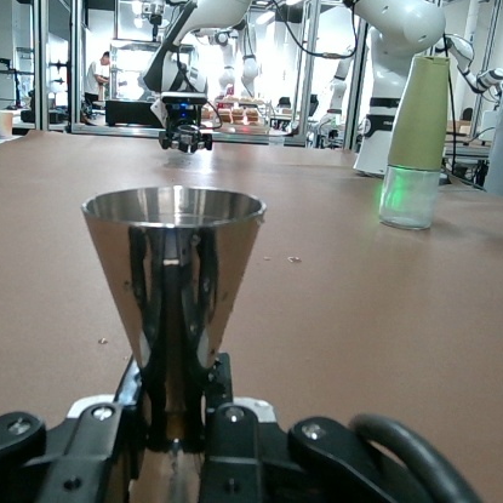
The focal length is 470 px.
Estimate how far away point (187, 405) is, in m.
0.12
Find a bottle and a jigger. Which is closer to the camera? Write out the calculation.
Bottle: pixel (411, 184), depth ≈ 64.1 cm
Jigger: pixel (173, 245), depth ≈ 10.3 cm
Depths: 10.3 < 64.1
Answer: jigger
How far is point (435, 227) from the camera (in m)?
0.67
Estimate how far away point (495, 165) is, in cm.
186.6
